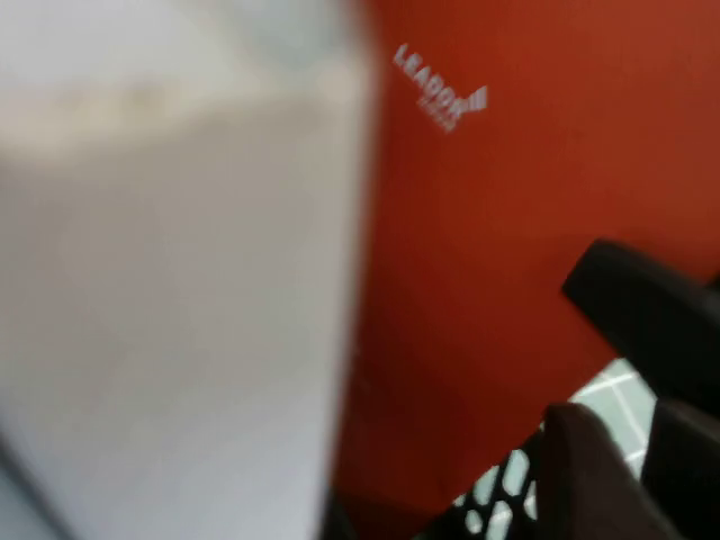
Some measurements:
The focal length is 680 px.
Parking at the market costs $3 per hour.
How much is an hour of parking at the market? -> $3
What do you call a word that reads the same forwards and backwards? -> A palindrome
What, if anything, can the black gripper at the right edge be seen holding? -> It doesn't appear to be holding anything.
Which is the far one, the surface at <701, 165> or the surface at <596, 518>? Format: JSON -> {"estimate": "surface at <701, 165>"}
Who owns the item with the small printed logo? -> The photo can't tell us who owns it.
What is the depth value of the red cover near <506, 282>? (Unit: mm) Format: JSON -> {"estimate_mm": 225}
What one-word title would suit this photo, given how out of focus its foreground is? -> Blurred
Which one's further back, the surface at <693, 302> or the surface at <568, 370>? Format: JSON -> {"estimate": "surface at <568, 370>"}
